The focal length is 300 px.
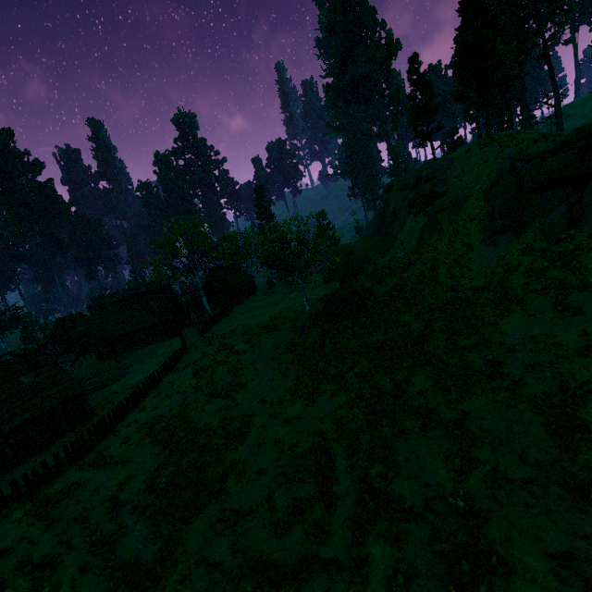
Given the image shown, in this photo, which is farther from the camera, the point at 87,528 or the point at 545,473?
the point at 87,528

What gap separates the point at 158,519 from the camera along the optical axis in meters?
13.1

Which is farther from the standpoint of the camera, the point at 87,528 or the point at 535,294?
the point at 535,294

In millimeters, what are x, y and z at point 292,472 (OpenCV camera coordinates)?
(-149, 8093, 13594)

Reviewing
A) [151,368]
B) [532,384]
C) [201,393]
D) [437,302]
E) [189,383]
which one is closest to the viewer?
[532,384]

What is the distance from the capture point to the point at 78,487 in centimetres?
1567

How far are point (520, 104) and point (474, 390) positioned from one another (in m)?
54.2

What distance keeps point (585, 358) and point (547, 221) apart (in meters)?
12.4

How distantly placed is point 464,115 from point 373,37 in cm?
4877

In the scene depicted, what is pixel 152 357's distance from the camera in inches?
1644

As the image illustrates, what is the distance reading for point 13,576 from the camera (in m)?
11.4

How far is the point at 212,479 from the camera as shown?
14961 mm

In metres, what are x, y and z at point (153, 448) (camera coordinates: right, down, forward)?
(-8.81, 9.38, 18.25)

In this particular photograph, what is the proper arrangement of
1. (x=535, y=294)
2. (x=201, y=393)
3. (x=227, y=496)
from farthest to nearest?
(x=201, y=393)
(x=535, y=294)
(x=227, y=496)

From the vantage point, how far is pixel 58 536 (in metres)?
12.8

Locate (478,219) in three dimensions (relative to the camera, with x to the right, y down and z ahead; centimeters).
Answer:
(1561, -652, 2530)

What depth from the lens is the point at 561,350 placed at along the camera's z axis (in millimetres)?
13031

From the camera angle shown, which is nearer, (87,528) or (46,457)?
(87,528)

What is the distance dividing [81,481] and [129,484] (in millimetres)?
2931

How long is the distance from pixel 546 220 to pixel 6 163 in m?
115

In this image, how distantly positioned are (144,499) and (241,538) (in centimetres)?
595

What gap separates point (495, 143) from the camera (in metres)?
27.7

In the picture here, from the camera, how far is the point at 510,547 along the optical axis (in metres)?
8.17
